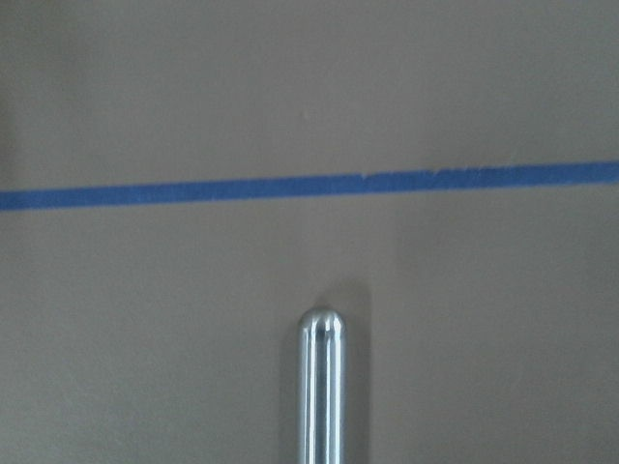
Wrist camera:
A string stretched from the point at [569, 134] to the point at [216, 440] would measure 23 centimeters.
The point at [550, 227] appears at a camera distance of 21 centimeters.
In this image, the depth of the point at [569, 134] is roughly 20 centimeters.
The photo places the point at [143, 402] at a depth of 24 centimeters.
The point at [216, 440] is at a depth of 24 centimeters.
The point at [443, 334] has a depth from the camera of 22 centimeters.
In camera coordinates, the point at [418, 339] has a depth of 22 centimeters.
